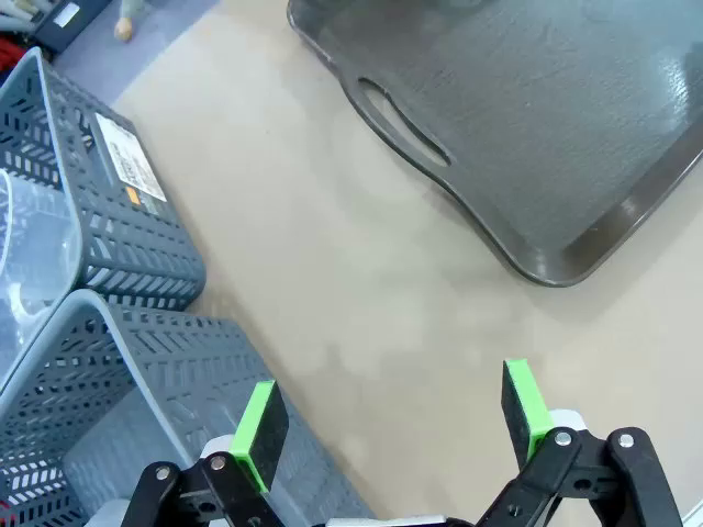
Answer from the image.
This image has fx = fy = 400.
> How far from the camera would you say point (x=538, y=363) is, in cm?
Its depth is about 22.4 centimeters.
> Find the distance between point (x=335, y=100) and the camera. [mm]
It's about 270 millimeters away.
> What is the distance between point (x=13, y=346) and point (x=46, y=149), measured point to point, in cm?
18.0 centimeters or so.
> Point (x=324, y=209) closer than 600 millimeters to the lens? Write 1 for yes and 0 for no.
1
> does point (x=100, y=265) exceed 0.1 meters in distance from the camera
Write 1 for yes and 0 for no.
1
